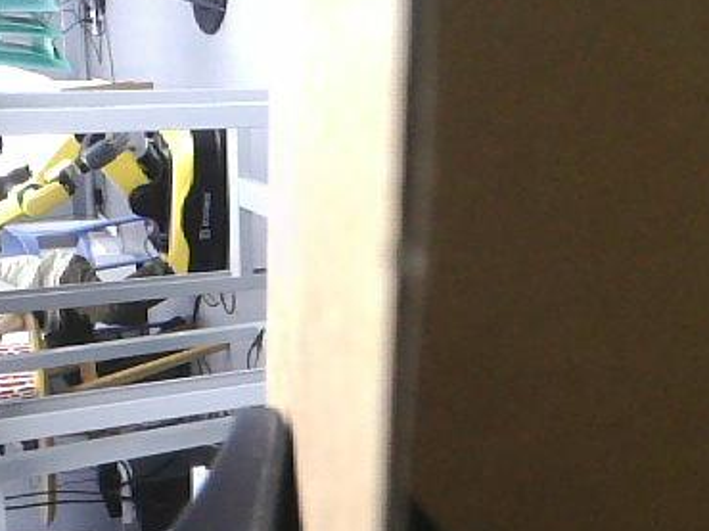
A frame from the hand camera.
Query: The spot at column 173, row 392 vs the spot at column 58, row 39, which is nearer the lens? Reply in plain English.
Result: Between the spot at column 173, row 392 and the spot at column 58, row 39, the one closer to the camera is the spot at column 173, row 392.
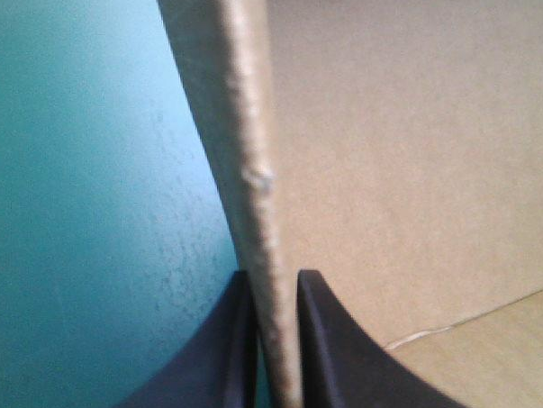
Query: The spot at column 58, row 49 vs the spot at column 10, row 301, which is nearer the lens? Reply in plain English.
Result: Between the spot at column 58, row 49 and the spot at column 10, row 301, the one closer to the camera is the spot at column 10, row 301.
